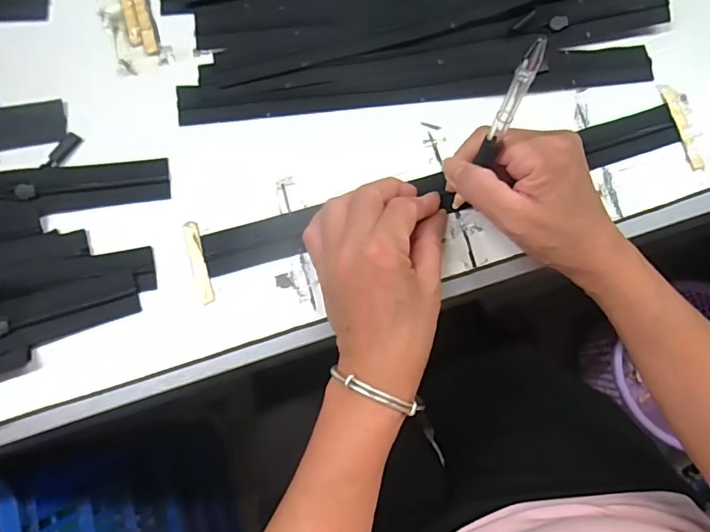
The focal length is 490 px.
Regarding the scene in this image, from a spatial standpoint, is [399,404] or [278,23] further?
[278,23]

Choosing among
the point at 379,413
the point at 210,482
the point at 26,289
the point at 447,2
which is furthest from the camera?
the point at 210,482

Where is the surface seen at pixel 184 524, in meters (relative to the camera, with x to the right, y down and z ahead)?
(-0.263, 0.405, 0.793)

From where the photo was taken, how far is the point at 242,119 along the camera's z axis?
368mm

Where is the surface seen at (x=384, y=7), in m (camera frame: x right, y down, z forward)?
(0.023, -0.198, 0.375)

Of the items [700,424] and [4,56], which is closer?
[700,424]

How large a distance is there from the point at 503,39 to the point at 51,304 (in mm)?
364

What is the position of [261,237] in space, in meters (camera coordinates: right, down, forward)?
(-0.064, -0.020, 0.351)

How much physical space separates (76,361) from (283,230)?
0.160 m

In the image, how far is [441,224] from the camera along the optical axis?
33.6cm

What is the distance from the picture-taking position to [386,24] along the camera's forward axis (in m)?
0.374

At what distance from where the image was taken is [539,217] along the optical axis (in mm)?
277

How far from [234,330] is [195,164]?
0.403ft

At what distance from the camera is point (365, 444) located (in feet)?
0.937

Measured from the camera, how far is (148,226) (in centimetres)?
35.4

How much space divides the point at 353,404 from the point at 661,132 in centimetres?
30.0

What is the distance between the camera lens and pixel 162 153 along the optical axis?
1.189ft

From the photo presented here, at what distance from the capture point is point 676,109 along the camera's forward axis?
1.136ft

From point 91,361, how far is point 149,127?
6.57 inches

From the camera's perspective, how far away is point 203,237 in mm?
351

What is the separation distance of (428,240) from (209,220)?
0.505ft

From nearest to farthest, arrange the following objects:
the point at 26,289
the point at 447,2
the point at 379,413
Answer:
the point at 379,413 → the point at 26,289 → the point at 447,2

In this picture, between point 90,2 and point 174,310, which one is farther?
point 90,2
